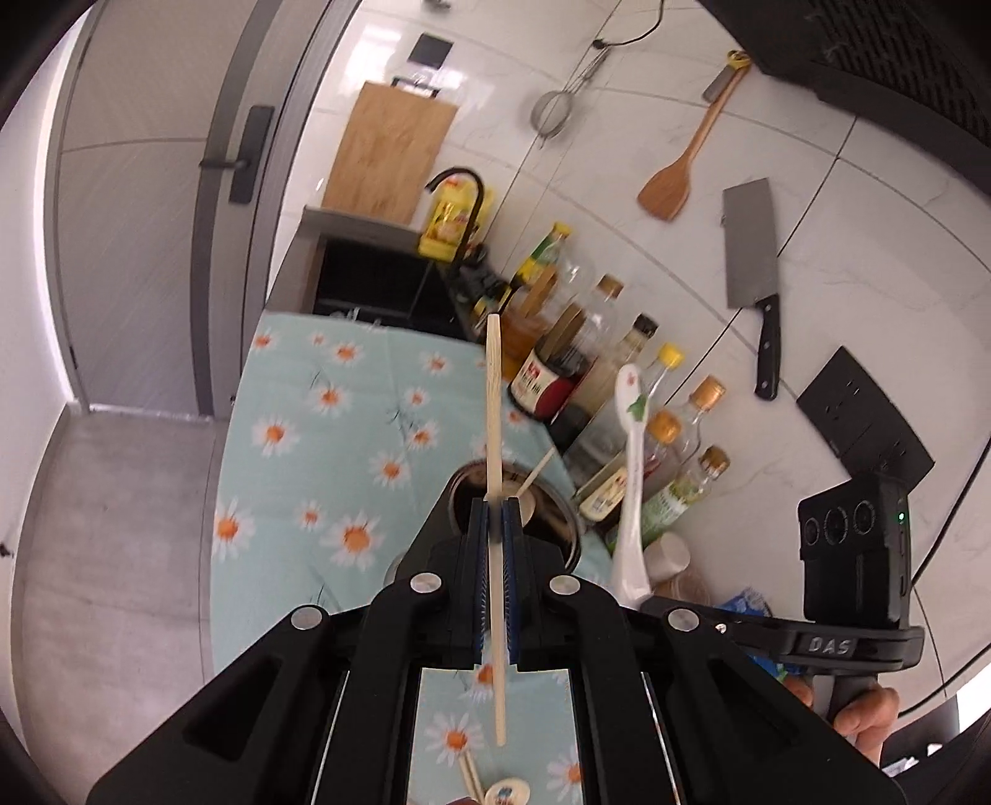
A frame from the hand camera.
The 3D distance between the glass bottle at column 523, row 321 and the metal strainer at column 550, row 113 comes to 22.7 in.
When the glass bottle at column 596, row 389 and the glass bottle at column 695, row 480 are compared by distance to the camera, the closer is the glass bottle at column 695, row 480.
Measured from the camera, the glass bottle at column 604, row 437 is 20.6 in away.
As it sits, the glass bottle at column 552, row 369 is 6.7 in tall.
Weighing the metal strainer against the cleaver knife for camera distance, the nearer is the cleaver knife.
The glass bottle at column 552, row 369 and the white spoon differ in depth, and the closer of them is the white spoon.
